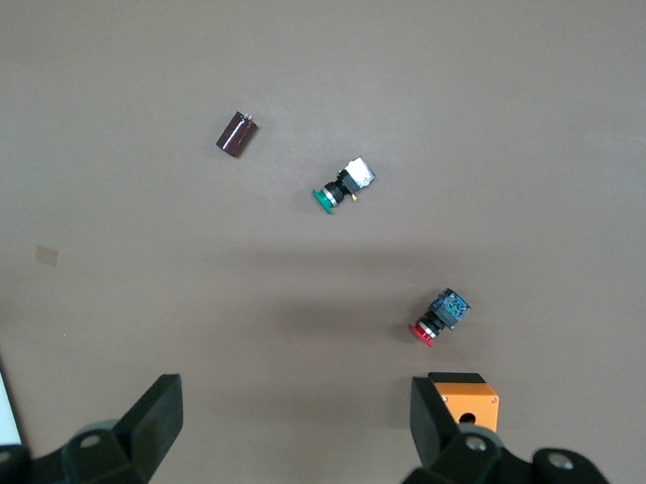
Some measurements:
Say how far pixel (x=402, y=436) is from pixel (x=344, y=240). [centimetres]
30.7
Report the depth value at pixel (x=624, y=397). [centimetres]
56.4
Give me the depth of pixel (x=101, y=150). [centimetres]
51.7
